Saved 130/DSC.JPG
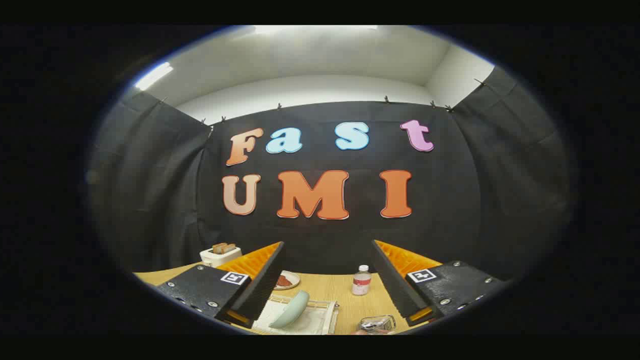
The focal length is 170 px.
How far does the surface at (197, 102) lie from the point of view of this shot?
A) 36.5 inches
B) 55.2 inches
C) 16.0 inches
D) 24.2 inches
B) 55.2 inches
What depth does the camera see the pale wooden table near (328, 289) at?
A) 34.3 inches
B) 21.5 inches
B) 21.5 inches
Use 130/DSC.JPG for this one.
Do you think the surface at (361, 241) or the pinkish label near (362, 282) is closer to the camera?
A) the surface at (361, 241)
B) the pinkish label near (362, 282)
B) the pinkish label near (362, 282)
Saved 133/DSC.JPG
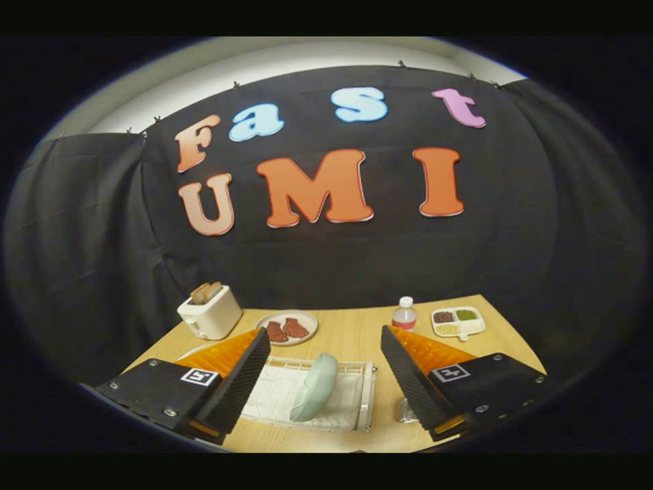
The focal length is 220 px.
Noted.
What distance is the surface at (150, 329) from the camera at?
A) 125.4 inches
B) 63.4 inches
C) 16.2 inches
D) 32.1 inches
D) 32.1 inches
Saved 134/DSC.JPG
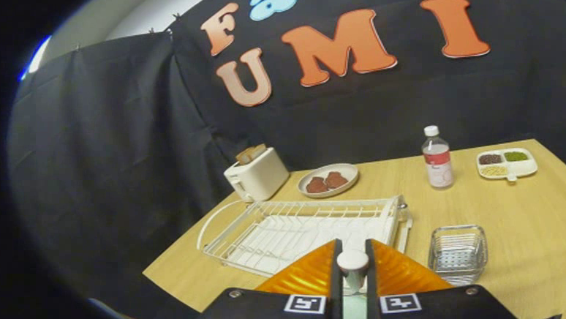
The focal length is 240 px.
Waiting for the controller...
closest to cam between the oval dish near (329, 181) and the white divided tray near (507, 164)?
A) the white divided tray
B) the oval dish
A) the white divided tray
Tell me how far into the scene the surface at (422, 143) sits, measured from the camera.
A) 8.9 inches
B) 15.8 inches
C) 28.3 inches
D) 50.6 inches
C) 28.3 inches
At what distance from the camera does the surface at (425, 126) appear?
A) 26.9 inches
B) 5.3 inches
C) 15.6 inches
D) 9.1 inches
A) 26.9 inches
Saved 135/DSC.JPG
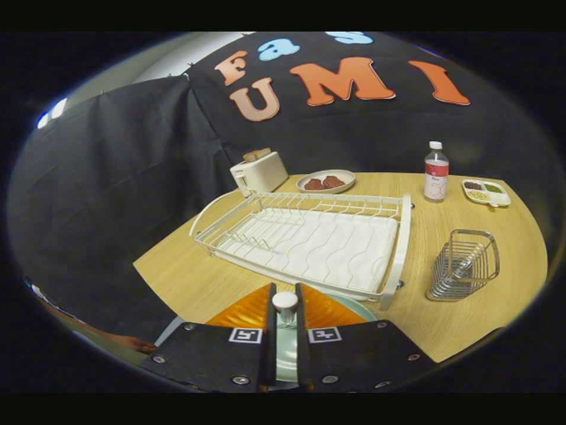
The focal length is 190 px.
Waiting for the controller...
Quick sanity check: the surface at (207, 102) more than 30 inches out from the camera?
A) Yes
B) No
A) Yes
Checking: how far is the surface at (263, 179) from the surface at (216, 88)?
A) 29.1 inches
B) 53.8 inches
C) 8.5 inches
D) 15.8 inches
A) 29.1 inches
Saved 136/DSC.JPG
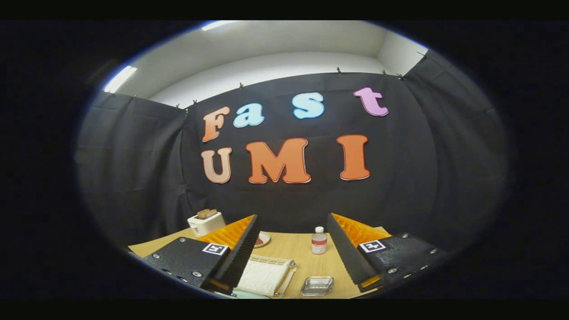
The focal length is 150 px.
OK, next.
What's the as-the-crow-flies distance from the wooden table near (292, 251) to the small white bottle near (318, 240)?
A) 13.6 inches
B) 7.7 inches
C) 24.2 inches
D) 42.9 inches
B) 7.7 inches
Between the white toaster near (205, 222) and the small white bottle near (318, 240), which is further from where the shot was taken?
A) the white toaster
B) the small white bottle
A) the white toaster
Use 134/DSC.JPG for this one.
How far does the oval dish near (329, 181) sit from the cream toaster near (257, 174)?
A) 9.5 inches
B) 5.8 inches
A) 9.5 inches
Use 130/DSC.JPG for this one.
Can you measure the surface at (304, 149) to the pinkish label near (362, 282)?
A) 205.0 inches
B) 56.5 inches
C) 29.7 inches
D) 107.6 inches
C) 29.7 inches
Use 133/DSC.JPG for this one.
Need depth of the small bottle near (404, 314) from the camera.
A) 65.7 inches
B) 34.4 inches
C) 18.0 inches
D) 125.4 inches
C) 18.0 inches
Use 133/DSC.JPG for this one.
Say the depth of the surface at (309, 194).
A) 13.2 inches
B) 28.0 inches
B) 28.0 inches
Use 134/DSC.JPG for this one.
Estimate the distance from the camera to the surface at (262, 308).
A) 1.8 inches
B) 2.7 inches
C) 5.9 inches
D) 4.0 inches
B) 2.7 inches
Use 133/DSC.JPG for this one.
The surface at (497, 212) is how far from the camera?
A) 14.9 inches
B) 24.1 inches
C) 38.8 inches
B) 24.1 inches
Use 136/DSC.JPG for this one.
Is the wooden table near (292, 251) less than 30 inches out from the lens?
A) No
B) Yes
B) Yes
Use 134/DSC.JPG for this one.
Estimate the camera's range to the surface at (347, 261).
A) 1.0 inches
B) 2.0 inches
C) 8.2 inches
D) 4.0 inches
D) 4.0 inches
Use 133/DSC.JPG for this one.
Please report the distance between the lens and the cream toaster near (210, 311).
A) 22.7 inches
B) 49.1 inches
A) 22.7 inches
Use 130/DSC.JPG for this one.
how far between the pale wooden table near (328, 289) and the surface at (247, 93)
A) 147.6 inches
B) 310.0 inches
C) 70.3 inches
C) 70.3 inches
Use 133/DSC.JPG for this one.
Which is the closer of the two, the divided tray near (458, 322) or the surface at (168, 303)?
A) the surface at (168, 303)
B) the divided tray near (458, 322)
B) the divided tray near (458, 322)
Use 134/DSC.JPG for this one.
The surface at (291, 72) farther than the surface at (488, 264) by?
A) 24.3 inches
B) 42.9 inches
A) 24.3 inches
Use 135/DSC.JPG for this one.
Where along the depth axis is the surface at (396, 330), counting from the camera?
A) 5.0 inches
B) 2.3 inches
B) 2.3 inches
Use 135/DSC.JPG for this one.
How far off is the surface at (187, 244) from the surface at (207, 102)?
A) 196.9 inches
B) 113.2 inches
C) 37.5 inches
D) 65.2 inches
C) 37.5 inches
